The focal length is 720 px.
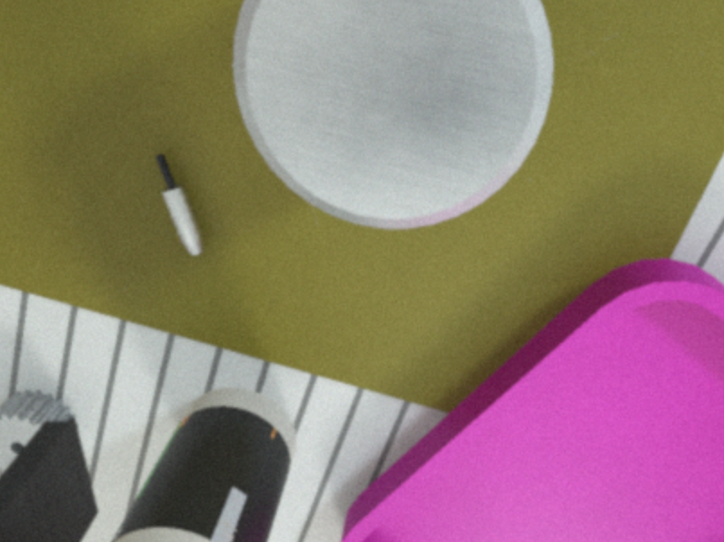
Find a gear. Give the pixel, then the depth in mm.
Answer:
[18, 424], 336 mm

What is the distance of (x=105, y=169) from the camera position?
0.300 meters

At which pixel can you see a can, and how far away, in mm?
[394,83], 163 mm

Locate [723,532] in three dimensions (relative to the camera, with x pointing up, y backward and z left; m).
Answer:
(-0.127, -0.337, -0.176)

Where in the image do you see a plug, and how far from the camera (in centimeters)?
(180,210), 29.3 centimeters

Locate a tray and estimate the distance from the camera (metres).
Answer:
[611,463], 0.328 metres

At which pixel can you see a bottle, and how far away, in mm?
(202, 510), 268 mm

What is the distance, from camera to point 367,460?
349mm

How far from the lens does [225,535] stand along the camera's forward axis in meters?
0.265

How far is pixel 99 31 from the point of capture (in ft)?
0.908

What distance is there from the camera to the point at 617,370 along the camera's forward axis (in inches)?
12.10

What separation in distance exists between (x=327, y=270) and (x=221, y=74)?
89 mm

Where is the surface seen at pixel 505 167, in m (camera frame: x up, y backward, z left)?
(0.024, -0.169, -0.034)

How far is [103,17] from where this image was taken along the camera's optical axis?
10.80 inches

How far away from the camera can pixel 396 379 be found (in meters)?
0.325

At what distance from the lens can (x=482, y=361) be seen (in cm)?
31.7

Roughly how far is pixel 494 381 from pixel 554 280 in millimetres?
52
